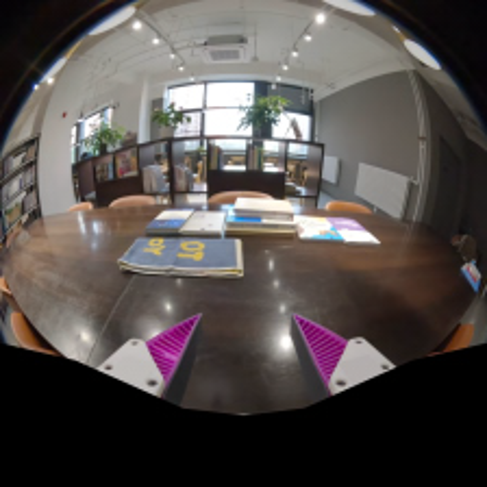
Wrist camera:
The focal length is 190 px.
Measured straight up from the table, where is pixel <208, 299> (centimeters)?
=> It's 0.0 cm up.
